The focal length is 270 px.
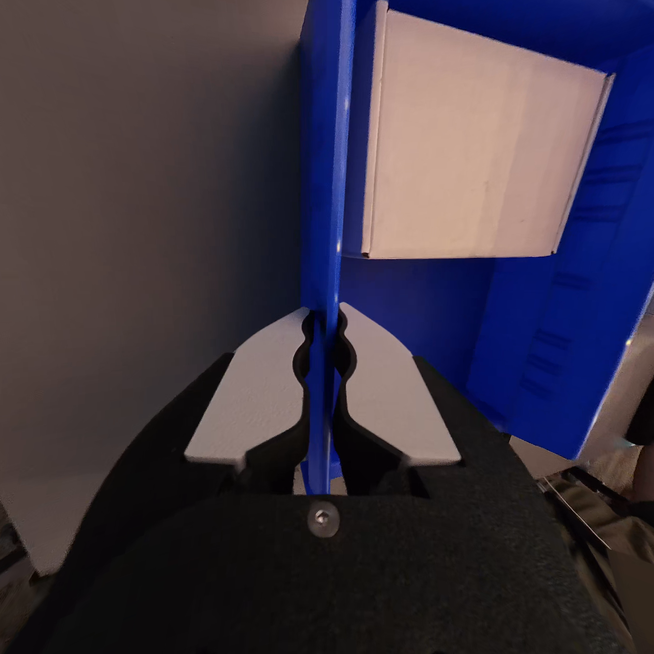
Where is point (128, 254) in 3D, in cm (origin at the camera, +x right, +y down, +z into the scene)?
(-11.8, -4.3, 16.3)

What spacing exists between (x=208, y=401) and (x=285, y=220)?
0.468 ft

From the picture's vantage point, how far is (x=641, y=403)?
0.46m

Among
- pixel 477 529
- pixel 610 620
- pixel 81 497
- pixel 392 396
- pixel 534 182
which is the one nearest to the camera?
pixel 477 529

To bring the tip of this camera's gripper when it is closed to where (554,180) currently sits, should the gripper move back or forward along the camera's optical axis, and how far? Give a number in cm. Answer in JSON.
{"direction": "forward", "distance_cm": 3.4}

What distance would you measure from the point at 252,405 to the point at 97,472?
21.1cm

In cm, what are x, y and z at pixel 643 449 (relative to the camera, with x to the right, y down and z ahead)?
(57.8, 22.4, 50.1)

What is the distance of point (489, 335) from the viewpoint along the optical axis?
266mm

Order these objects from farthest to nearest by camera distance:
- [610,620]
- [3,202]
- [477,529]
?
[610,620] > [3,202] > [477,529]

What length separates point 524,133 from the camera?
15.9cm

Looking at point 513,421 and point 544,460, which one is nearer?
point 513,421

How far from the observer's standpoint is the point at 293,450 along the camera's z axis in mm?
71

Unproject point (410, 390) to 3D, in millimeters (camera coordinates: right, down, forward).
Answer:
(25, 19, 81)

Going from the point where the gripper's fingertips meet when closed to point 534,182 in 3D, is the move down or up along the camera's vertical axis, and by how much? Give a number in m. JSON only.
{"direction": "up", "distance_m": 0.083}

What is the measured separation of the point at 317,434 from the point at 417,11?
22.6 cm

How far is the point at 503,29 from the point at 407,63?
0.08m

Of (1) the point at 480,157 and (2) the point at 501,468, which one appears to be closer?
(2) the point at 501,468

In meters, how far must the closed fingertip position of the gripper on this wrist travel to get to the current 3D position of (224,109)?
0.13

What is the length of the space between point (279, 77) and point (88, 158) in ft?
0.37

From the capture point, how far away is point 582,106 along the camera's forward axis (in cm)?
16.5

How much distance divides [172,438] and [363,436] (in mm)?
47

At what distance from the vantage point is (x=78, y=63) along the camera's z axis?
5.17 inches

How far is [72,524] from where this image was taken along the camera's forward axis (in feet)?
0.68

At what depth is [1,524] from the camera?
844 mm

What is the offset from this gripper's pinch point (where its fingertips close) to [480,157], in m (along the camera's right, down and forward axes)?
(0.088, -0.087, 0.011)

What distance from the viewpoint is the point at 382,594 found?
41 millimetres

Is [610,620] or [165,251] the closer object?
[165,251]
